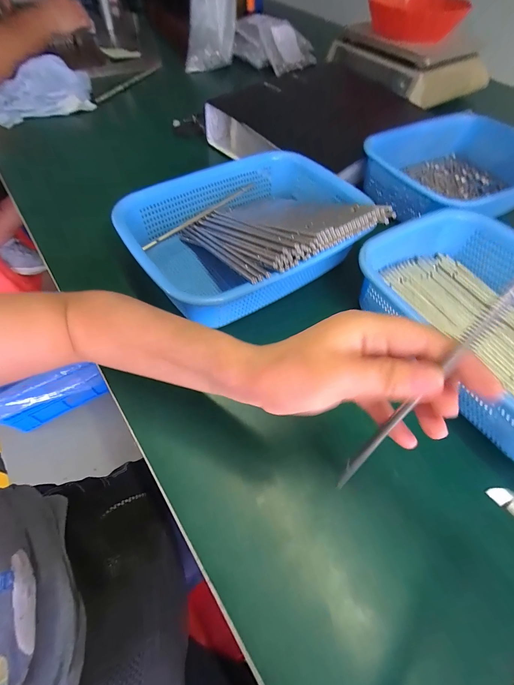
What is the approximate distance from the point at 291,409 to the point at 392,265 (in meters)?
0.287

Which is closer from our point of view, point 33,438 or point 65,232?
point 65,232

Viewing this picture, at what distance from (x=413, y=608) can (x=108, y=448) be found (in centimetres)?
96.7

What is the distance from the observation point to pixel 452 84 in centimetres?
67.4

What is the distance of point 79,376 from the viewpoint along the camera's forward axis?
877 mm

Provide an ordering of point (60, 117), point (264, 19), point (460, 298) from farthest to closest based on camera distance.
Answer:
point (264, 19), point (60, 117), point (460, 298)

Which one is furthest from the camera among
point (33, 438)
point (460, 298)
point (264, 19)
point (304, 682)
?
point (33, 438)

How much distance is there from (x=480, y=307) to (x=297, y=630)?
0.384 meters

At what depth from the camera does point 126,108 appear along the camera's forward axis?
63.3 centimetres

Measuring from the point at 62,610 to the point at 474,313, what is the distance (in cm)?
50.7

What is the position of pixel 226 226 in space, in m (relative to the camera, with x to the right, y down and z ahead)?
(-0.043, -0.163, 0.418)

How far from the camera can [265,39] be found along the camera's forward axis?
2.508ft

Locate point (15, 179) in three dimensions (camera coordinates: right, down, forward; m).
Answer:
(-0.549, -0.370, 0.679)

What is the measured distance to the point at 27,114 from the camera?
56.1cm

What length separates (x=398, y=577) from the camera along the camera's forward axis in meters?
0.259

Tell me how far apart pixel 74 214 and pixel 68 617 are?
83.1 cm

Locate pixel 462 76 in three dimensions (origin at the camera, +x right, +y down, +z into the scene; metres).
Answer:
(0.466, -0.604, 0.678)

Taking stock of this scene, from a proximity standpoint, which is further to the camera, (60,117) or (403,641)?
(60,117)

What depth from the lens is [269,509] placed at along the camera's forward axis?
300 mm

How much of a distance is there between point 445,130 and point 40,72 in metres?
0.737

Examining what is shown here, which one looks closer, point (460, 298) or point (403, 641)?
point (403, 641)

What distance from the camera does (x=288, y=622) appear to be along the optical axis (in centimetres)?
25.5

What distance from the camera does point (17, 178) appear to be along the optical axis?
0.676 m
